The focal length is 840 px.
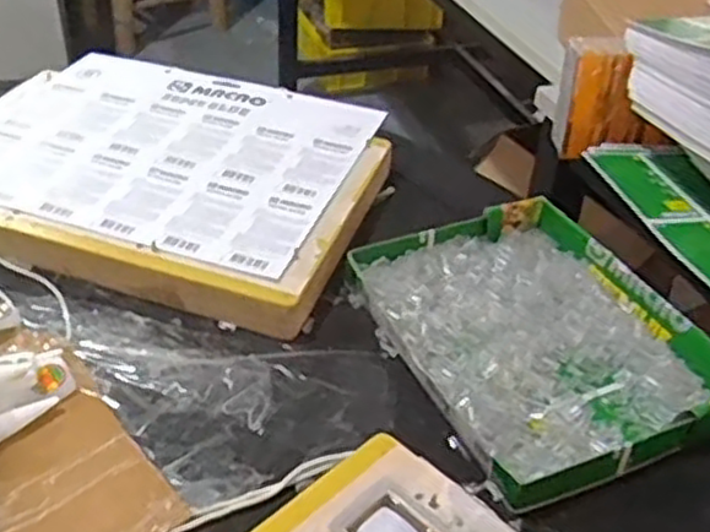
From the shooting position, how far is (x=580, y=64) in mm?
845

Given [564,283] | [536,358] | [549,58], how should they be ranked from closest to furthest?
[536,358] → [564,283] → [549,58]

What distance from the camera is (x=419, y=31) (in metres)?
2.564

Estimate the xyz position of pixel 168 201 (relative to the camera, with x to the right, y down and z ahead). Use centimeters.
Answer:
(-16.7, -5.7, 73.5)

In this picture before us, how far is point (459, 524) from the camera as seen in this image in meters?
0.504

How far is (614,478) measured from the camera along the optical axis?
58.5cm

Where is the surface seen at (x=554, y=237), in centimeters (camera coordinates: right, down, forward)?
(18.3, -2.7, 78.7)

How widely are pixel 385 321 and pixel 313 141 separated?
0.240 meters

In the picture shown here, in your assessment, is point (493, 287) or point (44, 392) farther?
point (493, 287)

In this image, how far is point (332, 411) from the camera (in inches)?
24.03

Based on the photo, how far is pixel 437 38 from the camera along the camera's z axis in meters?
2.566

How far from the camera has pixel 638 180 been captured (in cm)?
76.2

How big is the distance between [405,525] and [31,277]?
387 millimetres

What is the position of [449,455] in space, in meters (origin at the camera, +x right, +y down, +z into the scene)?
(0.064, 0.129, 0.586)

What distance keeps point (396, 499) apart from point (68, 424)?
9.32 inches

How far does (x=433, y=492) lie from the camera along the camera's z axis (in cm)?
51.8

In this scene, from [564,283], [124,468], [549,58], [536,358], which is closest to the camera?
[124,468]

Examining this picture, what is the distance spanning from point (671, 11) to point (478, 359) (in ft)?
2.168

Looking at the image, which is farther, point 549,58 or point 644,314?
point 549,58

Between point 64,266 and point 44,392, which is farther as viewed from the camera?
point 64,266

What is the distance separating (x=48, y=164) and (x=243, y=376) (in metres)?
0.305

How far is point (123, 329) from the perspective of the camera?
0.656 m

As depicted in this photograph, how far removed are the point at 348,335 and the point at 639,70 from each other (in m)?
0.388
